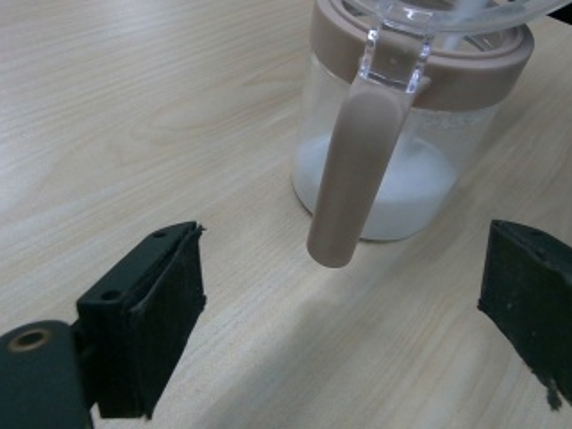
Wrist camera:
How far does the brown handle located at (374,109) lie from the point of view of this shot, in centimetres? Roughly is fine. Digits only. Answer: 10
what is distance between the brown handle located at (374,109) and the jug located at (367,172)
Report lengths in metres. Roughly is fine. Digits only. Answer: 0.02
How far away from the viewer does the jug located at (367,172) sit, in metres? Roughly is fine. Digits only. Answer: 0.11
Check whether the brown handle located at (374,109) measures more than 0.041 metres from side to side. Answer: no
